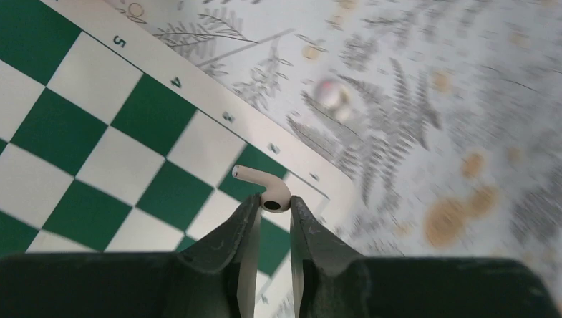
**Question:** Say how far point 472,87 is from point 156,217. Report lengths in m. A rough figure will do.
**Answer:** 0.26 meters

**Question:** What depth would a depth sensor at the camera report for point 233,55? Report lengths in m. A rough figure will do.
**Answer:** 0.19 meters

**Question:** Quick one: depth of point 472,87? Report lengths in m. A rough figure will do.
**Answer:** 0.25 meters

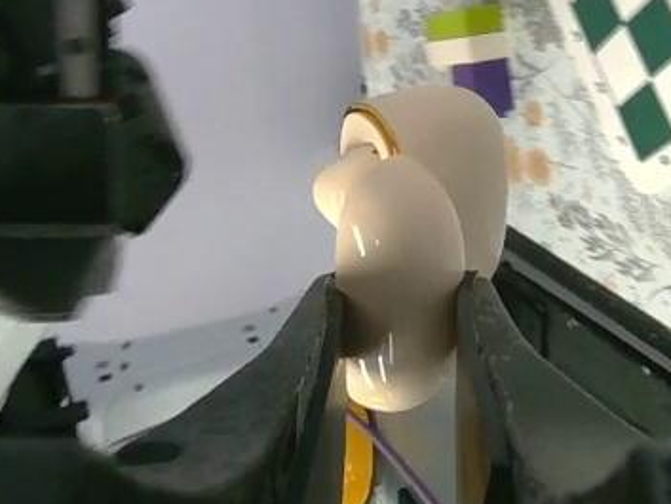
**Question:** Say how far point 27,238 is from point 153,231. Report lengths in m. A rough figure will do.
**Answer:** 0.67 meters

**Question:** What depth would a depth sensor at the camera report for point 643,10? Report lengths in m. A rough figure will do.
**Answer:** 0.44 meters

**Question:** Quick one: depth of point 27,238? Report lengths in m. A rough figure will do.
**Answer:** 0.25 meters

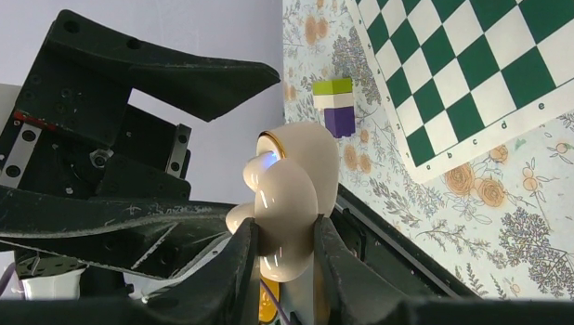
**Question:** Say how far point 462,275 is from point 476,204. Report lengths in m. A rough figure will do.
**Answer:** 0.09 meters

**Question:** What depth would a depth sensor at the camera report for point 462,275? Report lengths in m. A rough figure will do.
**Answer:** 0.43 meters

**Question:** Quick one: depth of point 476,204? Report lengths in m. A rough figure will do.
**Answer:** 0.39 meters

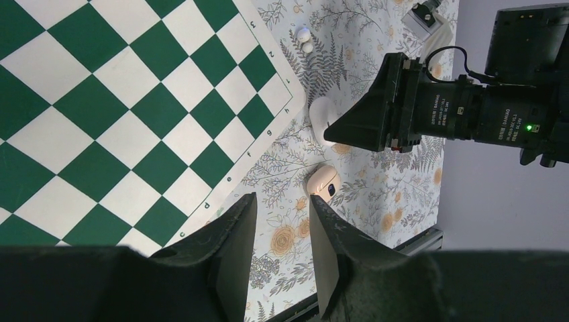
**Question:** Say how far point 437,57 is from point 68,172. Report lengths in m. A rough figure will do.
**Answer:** 0.63 meters

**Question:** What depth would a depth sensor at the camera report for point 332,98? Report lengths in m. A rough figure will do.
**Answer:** 0.41 meters

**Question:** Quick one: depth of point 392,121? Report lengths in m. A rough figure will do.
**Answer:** 0.31 meters

